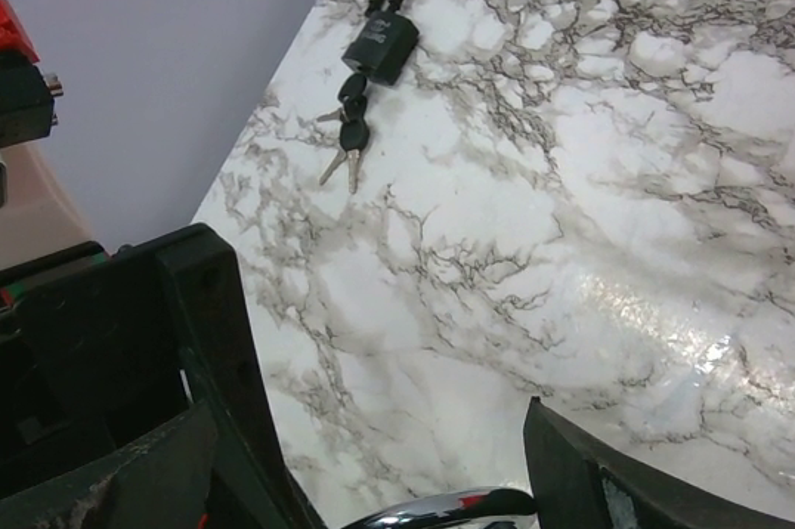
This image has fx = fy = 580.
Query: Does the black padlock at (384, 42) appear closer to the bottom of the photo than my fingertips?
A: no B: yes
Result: A
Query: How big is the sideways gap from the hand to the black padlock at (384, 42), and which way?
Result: 4 mm to the right
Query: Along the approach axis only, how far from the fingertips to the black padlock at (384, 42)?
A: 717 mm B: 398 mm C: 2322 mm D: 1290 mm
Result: B
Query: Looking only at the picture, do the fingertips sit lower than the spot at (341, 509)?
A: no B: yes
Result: A
